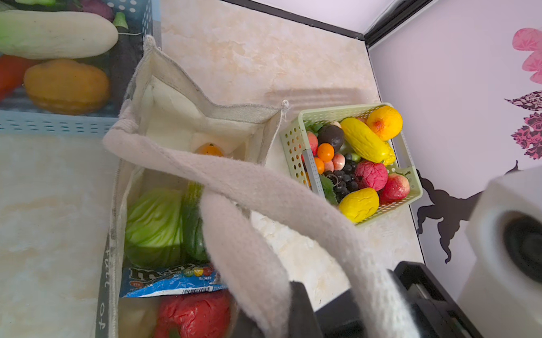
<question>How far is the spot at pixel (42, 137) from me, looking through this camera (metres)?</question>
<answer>0.342 metres</answer>
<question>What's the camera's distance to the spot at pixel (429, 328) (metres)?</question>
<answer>0.118 metres</answer>
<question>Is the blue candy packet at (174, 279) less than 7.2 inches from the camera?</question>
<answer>no</answer>
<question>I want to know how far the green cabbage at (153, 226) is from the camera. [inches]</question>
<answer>12.3 inches</answer>
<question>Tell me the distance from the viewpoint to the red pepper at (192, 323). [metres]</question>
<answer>0.283 metres</answer>
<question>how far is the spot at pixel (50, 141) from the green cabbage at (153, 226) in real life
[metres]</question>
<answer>0.179 metres</answer>
